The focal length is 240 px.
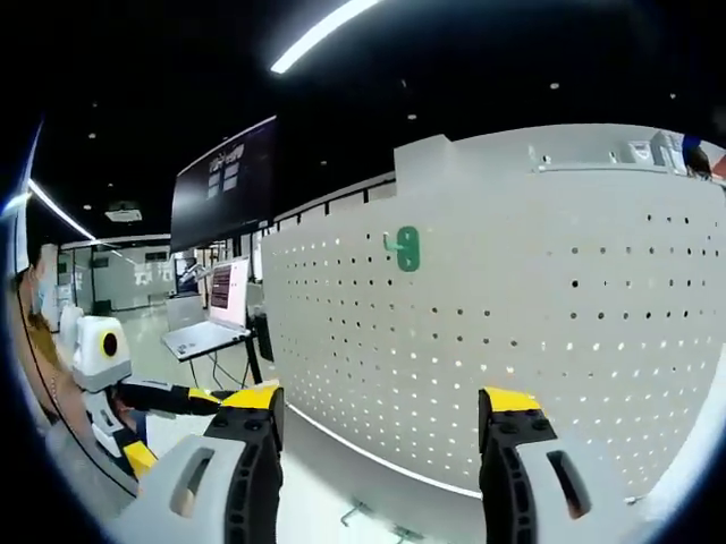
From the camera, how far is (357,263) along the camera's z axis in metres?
0.281

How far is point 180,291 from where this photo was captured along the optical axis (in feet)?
12.075

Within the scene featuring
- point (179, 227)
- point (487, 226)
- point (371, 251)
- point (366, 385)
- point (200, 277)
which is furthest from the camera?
point (200, 277)

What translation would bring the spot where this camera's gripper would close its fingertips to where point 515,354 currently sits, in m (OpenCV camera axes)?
(0.109, 0.011, 0.049)

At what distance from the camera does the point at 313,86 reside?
1850 millimetres

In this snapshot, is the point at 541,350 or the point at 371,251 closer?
the point at 541,350

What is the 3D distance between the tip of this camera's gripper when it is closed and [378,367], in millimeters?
162

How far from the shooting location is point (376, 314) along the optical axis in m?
0.271

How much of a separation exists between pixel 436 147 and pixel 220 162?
103.48 inches

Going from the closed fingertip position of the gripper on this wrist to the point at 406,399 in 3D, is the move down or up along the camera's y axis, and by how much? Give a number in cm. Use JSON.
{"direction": "down", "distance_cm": 8.6}

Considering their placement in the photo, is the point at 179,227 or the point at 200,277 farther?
the point at 200,277

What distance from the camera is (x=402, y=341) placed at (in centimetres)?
25.1

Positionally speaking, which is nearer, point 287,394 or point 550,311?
point 550,311

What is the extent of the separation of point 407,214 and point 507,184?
103 mm

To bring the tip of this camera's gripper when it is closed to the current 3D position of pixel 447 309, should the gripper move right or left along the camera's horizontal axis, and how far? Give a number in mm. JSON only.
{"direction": "right", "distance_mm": 55}

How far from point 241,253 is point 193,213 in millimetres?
251

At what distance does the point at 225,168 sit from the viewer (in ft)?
2.002

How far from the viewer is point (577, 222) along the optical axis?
0.134m

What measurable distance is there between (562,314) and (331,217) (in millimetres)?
281

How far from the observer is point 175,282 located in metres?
3.795

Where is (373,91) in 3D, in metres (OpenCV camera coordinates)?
(-0.033, -1.989, 1.981)

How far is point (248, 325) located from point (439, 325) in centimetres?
69.8

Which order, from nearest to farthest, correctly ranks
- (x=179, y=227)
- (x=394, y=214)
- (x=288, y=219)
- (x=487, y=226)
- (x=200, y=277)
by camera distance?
1. (x=487, y=226)
2. (x=394, y=214)
3. (x=179, y=227)
4. (x=200, y=277)
5. (x=288, y=219)

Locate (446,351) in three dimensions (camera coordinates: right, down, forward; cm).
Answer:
(6.8, 7.2, 21.9)

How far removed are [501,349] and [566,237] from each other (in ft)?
0.362

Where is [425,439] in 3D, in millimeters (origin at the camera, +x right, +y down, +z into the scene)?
(60, 196, 240)

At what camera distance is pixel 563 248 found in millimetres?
145
